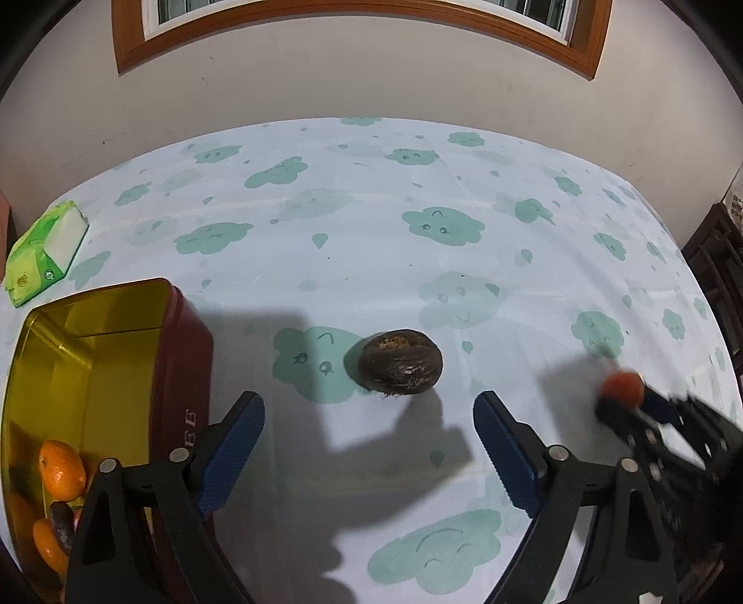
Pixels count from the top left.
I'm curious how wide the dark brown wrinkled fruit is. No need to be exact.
4 cm wide.
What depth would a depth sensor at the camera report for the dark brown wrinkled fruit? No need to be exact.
It's 12 cm away.
